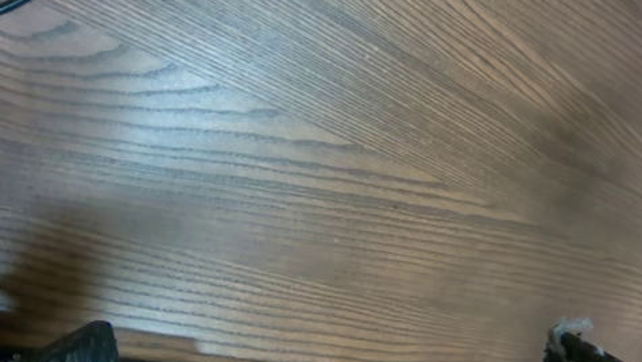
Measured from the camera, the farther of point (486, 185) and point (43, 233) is point (486, 185).
